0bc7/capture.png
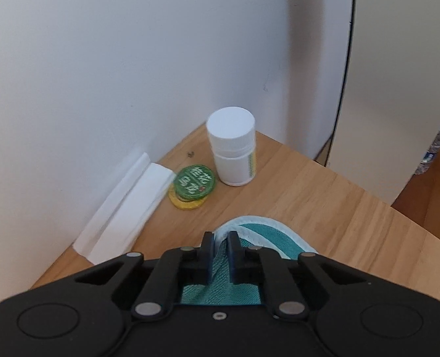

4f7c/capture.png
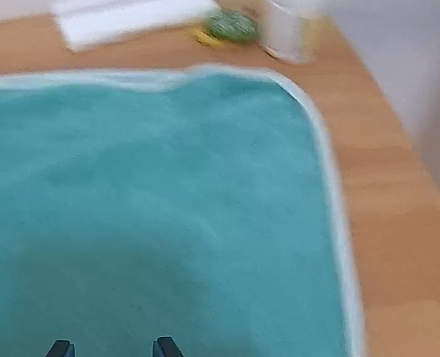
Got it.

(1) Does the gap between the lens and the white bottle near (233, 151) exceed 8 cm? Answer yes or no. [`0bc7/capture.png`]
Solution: yes
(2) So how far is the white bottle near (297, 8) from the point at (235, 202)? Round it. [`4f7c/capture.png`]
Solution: It comes to 16 cm.
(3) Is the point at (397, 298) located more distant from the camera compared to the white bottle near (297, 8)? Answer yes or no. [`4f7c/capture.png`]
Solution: no
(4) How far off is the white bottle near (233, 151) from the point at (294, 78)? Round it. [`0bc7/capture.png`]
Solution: roughly 32 cm
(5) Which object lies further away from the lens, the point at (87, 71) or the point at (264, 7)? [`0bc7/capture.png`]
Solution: Probably the point at (264, 7).
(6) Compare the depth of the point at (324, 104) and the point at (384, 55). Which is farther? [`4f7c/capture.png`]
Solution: The point at (384, 55) is the more distant one.
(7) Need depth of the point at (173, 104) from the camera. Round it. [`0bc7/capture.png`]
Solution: Somewhere near 26 cm.
